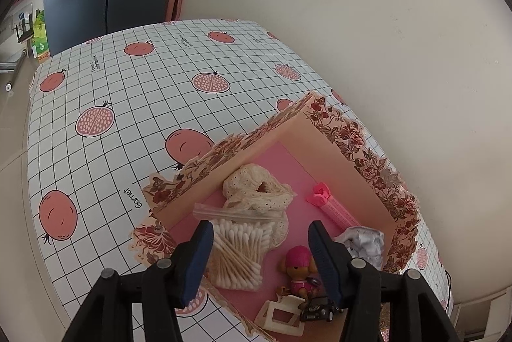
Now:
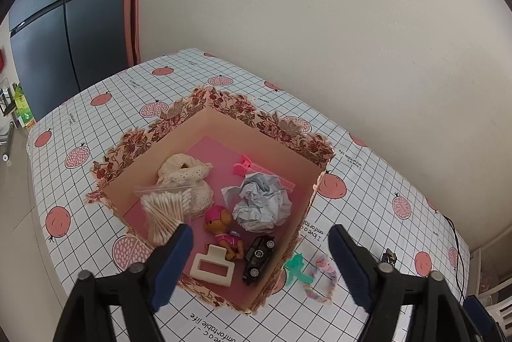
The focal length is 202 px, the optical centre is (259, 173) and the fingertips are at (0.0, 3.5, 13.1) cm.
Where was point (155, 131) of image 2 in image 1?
[252, 137]
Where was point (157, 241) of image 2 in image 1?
[222, 284]
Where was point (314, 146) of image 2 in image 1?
[401, 203]
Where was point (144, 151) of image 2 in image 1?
[226, 161]
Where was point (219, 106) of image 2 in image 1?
[319, 120]
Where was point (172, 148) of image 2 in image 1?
[248, 156]
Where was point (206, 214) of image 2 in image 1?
[283, 252]
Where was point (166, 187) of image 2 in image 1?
[241, 214]
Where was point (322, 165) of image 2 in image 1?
[398, 220]
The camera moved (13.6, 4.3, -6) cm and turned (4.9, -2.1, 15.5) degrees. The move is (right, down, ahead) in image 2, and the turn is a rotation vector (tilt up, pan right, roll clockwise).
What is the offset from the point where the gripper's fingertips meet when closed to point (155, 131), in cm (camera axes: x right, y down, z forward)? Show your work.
Match in image 1: (252, 137)
Lens distortion: too large to triangulate
Estimated depth ≈ 24.7 cm
Right of the camera ≈ -14.3 cm
Down from the camera ≈ -5.8 cm
From the fingertips = (right, down, depth) - fingertips = (-14.3, -5.8, 24.7) - (0.0, 3.5, 13.1) = (-14.3, -9.3, 11.6) cm
Between the fingers? no
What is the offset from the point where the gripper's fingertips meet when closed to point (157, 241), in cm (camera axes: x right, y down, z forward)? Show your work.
Match in image 1: (222, 284)
Lens distortion: too large to triangulate
Estimated depth ≈ 22.9 cm
Right of the camera ≈ -13.4 cm
Down from the camera ≈ 8.9 cm
From the fingertips = (right, down, depth) - fingertips = (-13.4, 8.9, 22.9) - (0.0, 3.5, 13.1) = (-13.4, 5.4, 9.8) cm
Between the fingers? no
